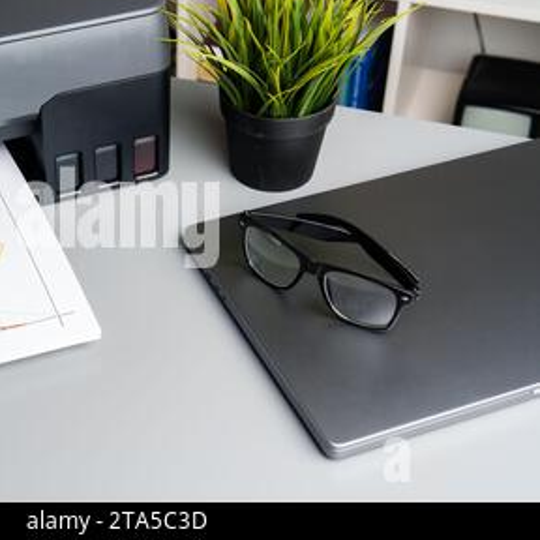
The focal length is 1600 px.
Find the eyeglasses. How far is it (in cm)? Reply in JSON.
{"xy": [330, 278], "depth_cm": 114.2}
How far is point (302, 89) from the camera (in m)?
1.223
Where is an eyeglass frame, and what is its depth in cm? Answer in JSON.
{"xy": [323, 269], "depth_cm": 114.1}
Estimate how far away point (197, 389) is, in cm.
110.9
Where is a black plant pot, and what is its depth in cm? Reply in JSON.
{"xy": [274, 147], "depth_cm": 124.1}
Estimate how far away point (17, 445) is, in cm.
107.7
